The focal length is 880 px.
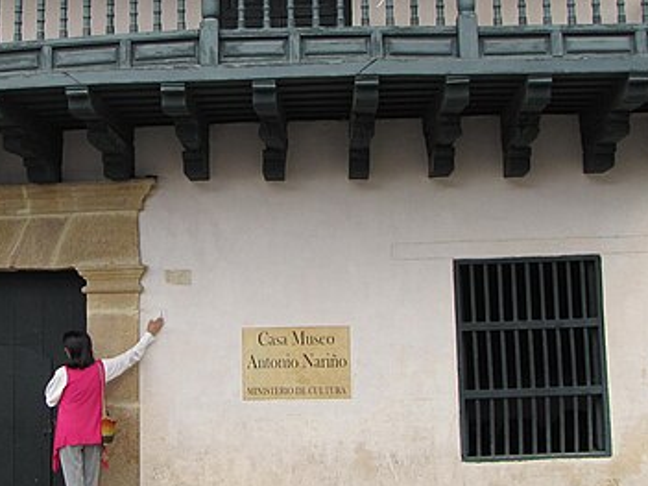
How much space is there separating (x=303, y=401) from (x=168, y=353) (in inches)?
44.1

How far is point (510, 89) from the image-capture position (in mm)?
6364

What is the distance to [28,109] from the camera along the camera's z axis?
6.35 m

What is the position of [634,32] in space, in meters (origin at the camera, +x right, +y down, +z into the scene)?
(2.11, -1.44, 6.19)

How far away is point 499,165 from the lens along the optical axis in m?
7.09

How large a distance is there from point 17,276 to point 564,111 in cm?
459

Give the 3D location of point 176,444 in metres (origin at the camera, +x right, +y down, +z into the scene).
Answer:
(-1.15, 1.57, 6.82)

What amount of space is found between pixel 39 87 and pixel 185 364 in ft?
7.88

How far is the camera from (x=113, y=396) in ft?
22.4

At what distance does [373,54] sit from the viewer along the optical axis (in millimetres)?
6010

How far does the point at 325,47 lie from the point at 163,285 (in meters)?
2.30

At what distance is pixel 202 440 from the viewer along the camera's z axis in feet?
22.4

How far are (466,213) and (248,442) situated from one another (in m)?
2.47

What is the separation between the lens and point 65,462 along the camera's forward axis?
639 centimetres

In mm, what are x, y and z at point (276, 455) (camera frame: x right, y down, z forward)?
(-376, 1638, 6826)

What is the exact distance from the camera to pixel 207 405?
22.5 ft

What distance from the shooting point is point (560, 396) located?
7007 millimetres

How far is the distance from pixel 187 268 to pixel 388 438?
2044mm
